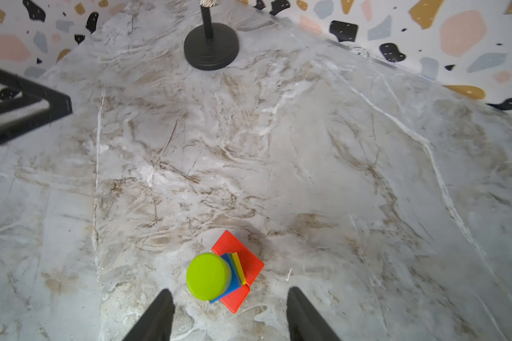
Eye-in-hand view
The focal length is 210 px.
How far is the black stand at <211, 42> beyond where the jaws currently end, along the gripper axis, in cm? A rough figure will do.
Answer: 43 centimetres
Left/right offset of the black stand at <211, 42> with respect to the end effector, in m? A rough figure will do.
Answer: left 0.03 metres
